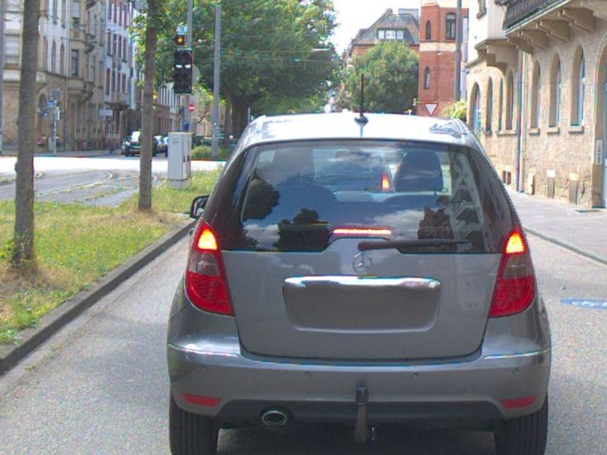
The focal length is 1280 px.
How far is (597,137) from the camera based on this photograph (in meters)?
29.2

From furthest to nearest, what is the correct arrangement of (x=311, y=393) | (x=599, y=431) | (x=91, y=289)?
1. (x=91, y=289)
2. (x=599, y=431)
3. (x=311, y=393)

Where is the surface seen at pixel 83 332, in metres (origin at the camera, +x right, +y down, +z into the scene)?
(-1.69, 0.77, 10.09)

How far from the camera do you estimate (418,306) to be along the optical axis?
558 cm

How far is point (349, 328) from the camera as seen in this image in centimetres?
549

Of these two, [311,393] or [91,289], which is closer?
[311,393]

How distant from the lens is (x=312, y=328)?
18.3 feet

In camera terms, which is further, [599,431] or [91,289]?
[91,289]

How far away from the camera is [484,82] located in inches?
1905

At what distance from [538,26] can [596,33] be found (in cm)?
376

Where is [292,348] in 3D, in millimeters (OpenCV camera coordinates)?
(-44, 496, 5587)

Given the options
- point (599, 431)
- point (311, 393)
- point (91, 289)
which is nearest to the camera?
point (311, 393)

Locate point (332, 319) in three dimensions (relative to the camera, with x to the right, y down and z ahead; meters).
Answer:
(0.13, 0.38, 5.58)

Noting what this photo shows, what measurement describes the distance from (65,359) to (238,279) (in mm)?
3464

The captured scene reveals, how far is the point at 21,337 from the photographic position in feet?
29.7

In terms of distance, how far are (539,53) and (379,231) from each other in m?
32.2

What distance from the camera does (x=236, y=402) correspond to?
18.3 ft

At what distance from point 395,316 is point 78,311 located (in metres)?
5.86

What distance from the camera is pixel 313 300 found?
5.62m

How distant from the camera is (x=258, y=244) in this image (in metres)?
5.55

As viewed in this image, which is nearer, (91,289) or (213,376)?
(213,376)

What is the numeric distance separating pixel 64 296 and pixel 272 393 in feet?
20.1

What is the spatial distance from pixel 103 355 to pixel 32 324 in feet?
3.10
